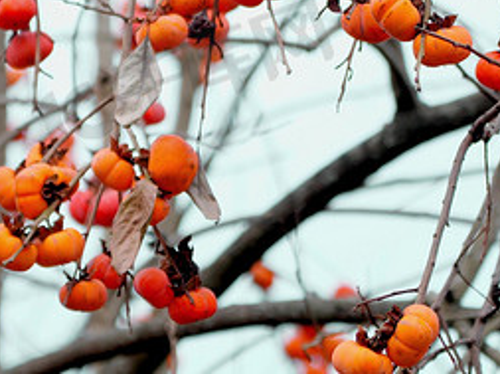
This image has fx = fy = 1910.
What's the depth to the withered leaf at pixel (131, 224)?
Maybe 143.5 centimetres.
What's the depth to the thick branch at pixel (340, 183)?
Maybe 228.4 centimetres.
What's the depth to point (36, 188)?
Maybe 146.8 centimetres.
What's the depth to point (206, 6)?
Maybe 156.2 centimetres.
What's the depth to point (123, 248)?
Maybe 143.8 centimetres.
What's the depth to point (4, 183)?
Maybe 153.3 centimetres.
